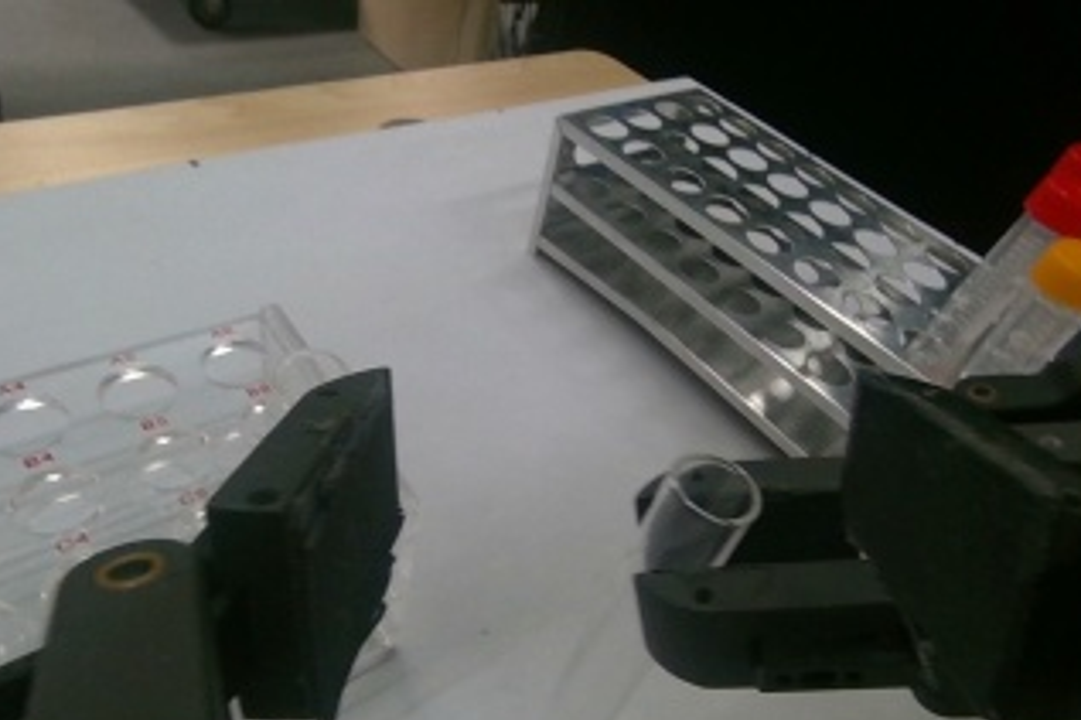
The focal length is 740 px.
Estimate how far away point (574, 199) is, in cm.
34.1
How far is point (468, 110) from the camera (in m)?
0.52
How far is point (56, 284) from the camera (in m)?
0.29
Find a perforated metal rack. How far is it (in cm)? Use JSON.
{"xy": [779, 274], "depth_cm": 27.6}
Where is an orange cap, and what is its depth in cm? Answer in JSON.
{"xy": [1079, 274], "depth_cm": 20.6}
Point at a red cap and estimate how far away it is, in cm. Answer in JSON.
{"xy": [1065, 203], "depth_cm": 22.4}
